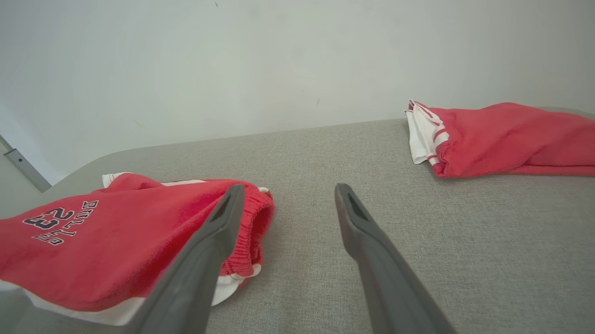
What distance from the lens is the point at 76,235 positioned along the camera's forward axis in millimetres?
191

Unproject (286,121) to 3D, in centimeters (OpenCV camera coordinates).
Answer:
(-2.7, -10.9, 57.4)

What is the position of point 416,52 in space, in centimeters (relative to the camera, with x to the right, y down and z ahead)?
(23.3, -21.9, 43.8)

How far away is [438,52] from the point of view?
0.430 metres

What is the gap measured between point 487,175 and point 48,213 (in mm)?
448

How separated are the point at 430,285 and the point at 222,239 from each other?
14.8 centimetres

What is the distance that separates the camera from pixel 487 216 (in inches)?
7.22

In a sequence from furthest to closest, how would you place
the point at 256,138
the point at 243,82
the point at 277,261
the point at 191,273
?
the point at 243,82 → the point at 256,138 → the point at 277,261 → the point at 191,273

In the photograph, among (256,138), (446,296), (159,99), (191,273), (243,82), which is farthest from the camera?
(159,99)

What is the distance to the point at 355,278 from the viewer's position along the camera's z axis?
0.165 metres

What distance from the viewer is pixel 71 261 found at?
0.169 metres

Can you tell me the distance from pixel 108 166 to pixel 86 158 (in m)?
0.521

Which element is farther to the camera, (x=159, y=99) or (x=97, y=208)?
(x=159, y=99)

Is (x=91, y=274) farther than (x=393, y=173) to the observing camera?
No

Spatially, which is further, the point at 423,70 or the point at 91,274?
the point at 423,70

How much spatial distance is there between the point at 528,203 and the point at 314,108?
1.387 ft

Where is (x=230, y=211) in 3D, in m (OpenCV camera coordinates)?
(-0.025, 0.018, 0.087)

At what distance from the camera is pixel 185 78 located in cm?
56.0

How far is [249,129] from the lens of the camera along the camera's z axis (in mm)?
606

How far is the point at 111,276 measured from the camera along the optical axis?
154 mm

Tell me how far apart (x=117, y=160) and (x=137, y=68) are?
0.854 ft

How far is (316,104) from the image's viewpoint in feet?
1.756

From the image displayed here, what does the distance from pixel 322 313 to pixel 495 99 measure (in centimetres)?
54.6
